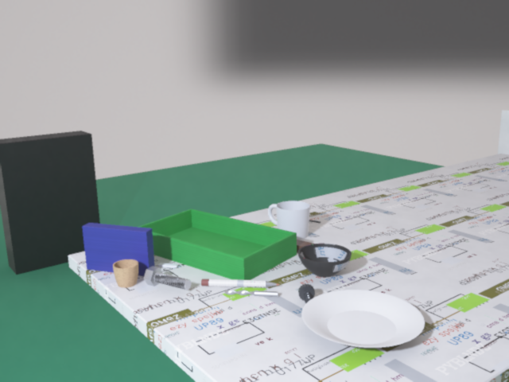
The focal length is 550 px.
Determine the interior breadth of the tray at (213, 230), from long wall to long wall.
16.8 cm.
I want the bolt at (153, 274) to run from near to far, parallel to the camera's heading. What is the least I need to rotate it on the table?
59°.
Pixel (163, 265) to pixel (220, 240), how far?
17.6 cm.
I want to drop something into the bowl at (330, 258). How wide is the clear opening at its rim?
9.7 cm.
